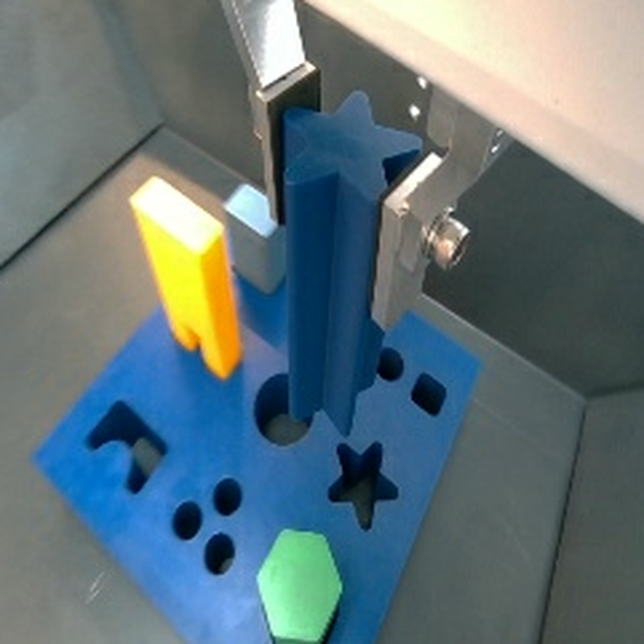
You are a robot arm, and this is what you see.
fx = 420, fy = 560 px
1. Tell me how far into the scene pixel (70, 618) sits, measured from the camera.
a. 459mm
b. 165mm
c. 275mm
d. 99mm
c
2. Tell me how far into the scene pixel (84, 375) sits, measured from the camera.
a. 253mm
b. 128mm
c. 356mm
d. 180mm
c
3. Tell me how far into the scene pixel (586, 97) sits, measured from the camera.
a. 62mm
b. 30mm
a
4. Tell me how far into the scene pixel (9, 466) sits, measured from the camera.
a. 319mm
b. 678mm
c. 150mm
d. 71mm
a
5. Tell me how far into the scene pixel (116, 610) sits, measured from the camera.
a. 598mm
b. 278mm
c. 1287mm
b
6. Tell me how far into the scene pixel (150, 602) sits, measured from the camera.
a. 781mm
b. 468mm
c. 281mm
c
